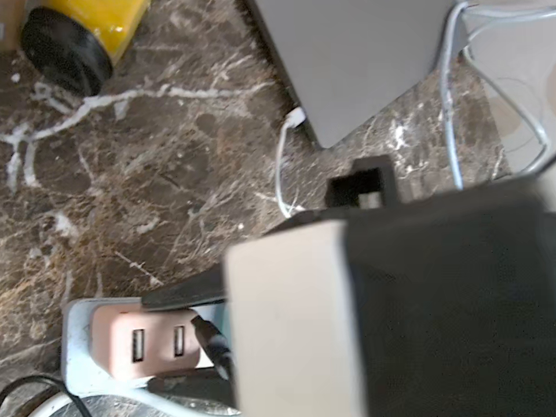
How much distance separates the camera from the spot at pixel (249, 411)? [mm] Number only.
76

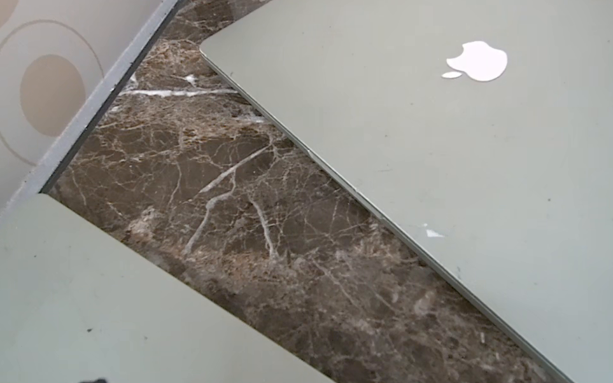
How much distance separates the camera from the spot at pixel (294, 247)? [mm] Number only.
204

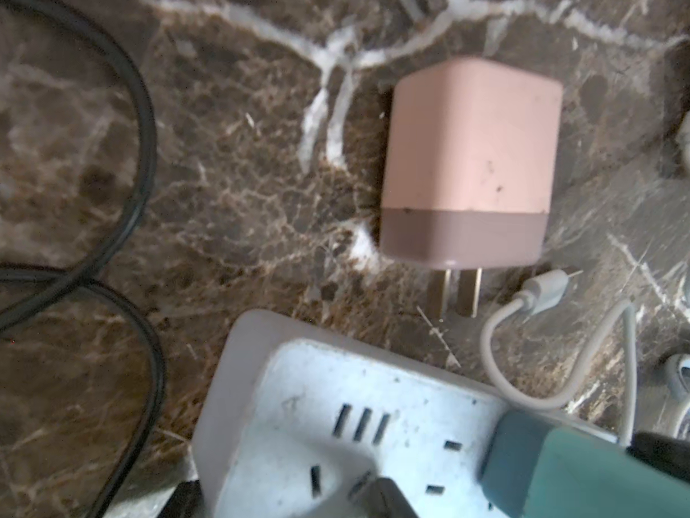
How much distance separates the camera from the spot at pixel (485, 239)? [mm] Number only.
102

